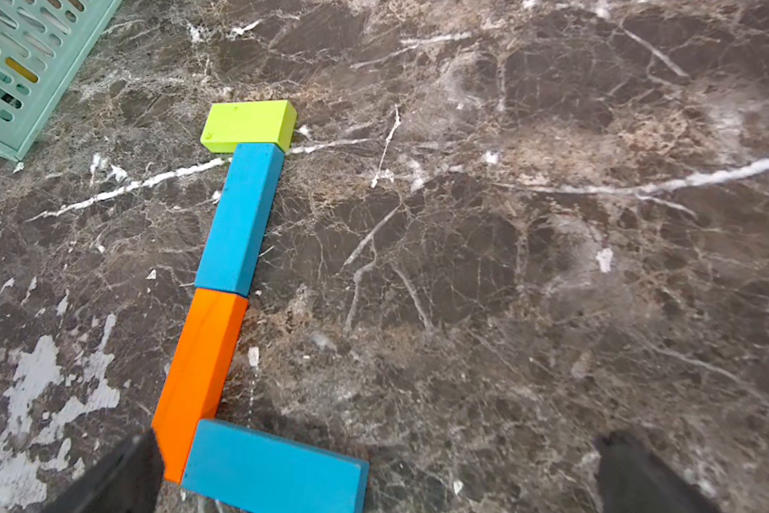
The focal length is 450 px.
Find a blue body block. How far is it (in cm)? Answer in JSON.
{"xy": [225, 271], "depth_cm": 26.1}
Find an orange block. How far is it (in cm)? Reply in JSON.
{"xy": [207, 341], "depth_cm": 24.8}
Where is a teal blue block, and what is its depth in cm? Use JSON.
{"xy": [292, 483], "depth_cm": 20.6}
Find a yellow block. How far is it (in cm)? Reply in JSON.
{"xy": [239, 123], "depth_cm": 30.2}
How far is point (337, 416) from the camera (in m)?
0.23
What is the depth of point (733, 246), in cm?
20.4
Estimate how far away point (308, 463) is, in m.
0.21
